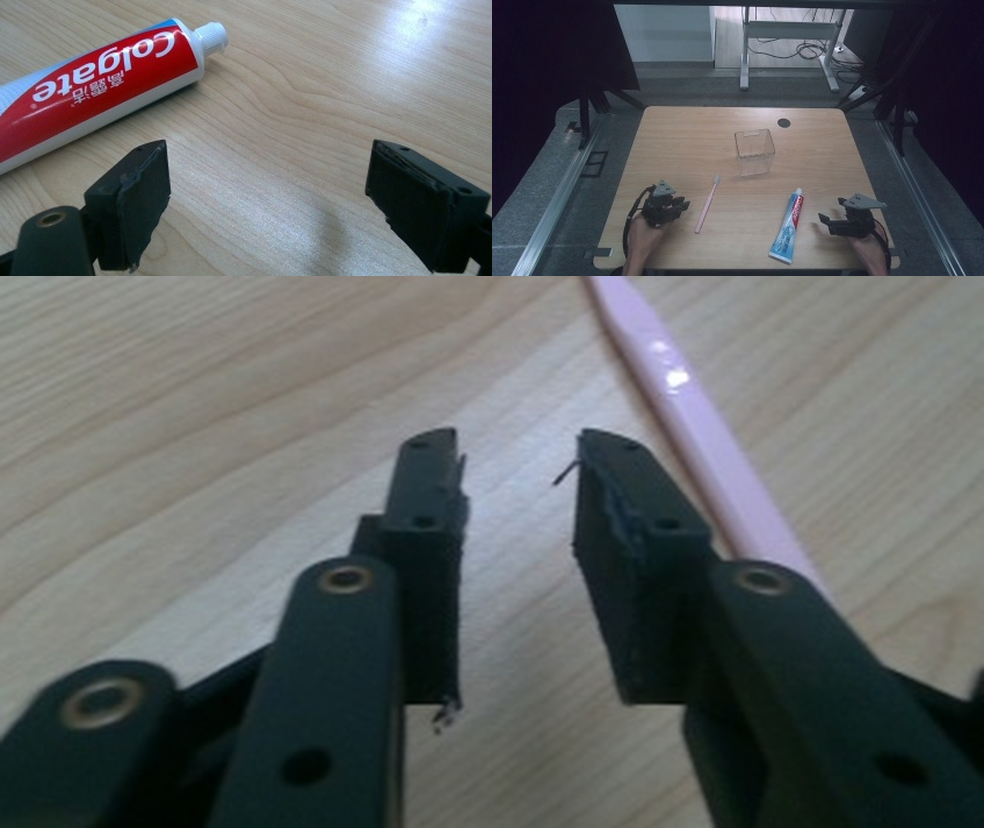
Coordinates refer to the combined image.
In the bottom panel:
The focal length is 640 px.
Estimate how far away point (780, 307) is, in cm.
17.4
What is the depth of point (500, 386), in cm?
15.4
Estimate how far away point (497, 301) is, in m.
0.165
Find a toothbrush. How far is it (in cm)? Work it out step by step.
Pixel: (656, 362)
Endpoints: (637, 377), (681, 351)
Apparent span = sqrt((681 - 637)^2 + (377 - 351)^2) = 51 px
True span ≈ 1.3 cm
Distance = focal length * true span / apparent span = 640 * 1.3 / 51 = 16.3 cm
